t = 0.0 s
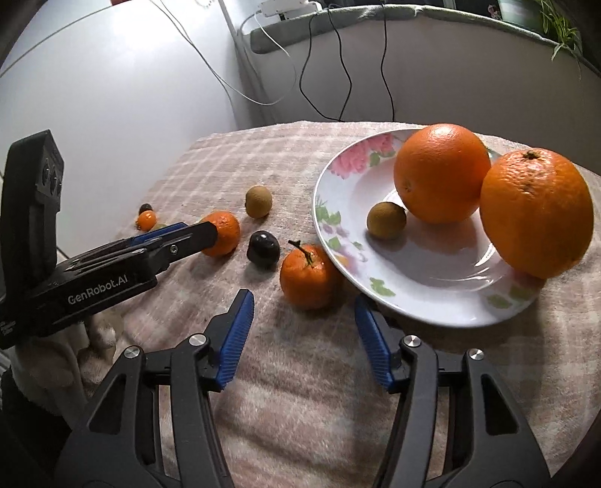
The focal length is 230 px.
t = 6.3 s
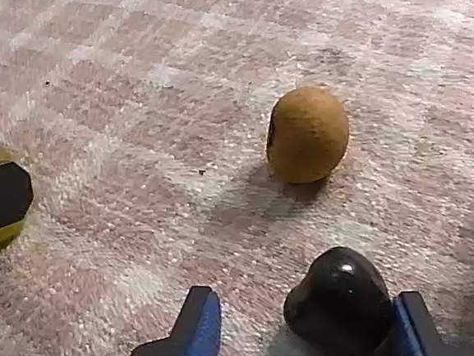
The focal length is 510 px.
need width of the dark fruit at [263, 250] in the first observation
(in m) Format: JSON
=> {"estimate_m": 0.024}
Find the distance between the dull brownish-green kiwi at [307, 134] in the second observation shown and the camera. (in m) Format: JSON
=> {"estimate_m": 0.143}
